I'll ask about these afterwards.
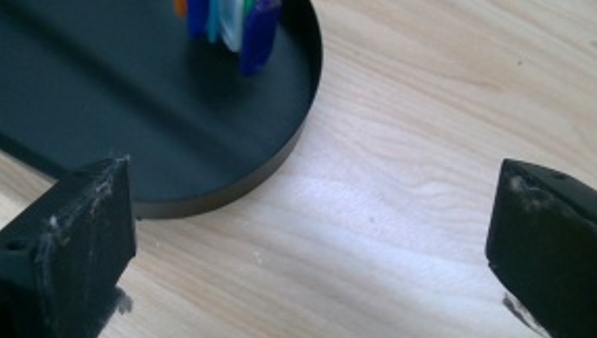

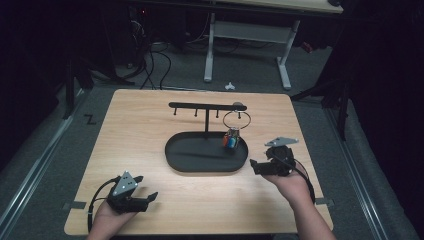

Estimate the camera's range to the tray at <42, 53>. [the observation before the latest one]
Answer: 22.4 cm
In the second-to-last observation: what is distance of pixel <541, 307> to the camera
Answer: 8.3 cm
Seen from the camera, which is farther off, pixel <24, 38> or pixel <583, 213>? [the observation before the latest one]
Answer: pixel <24, 38>
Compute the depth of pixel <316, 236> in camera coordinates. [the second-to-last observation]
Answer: 21.4 cm
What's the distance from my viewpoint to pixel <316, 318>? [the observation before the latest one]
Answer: 20.1 cm
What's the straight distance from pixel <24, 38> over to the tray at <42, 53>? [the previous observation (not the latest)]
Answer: 1.4 cm
